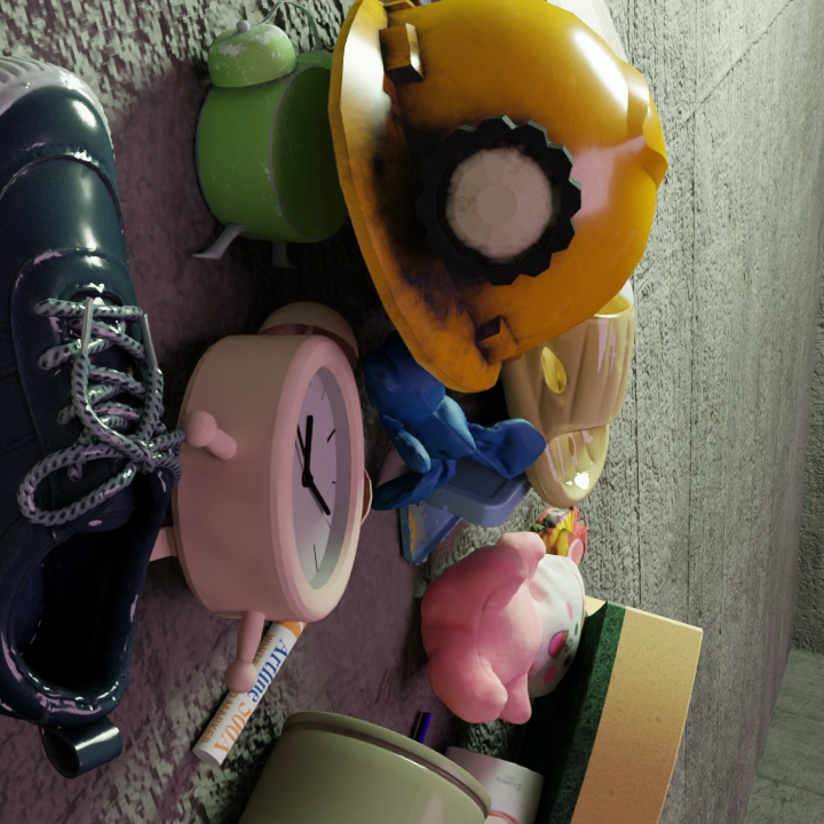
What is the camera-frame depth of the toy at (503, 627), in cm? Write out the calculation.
Edges: (511, 531), (511, 724)
Real span across the line of sight ≈ 14.7 cm
Span in the image = 724 - 531 = 193 px
Focal length ≈ 1050 px
Depth = focal length × real span / span in the image = 1050 × 14.7 / 193 = 80.0 cm
